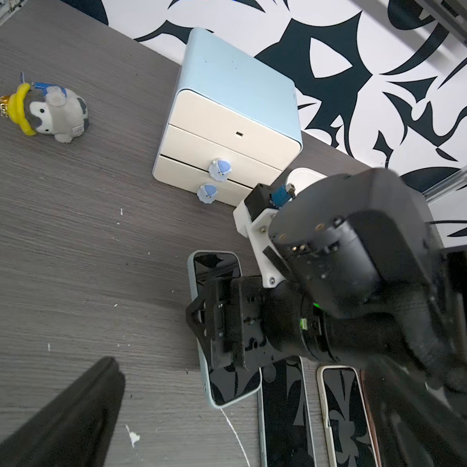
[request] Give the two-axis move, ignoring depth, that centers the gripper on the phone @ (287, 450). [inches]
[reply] right by 2.4, down by 11.1
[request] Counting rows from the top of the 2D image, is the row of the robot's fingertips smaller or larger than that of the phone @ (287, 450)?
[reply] smaller
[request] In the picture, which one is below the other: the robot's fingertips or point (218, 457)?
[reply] point (218, 457)
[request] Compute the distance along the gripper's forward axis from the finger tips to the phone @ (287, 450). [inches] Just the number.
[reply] 4.1
